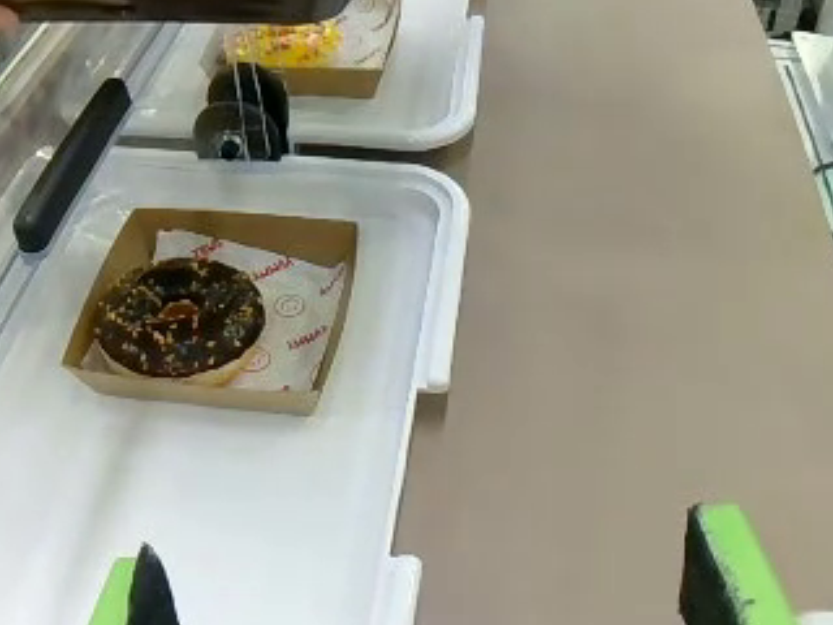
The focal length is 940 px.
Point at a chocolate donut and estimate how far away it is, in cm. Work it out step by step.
Position in the image: (178, 319)
Endpoints: (96, 311), (264, 327)
Size in pixels = √((264 − 96)² + (327 − 311)²) = 169 px
Actual size ≈ 9.6 cm
Distance from the camera = focal length × actual size / size in pixels = 940 × 9.6 / 169 = 53.4 cm
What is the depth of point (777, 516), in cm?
43.6
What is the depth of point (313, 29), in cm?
72.0
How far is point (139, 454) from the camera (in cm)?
47.5
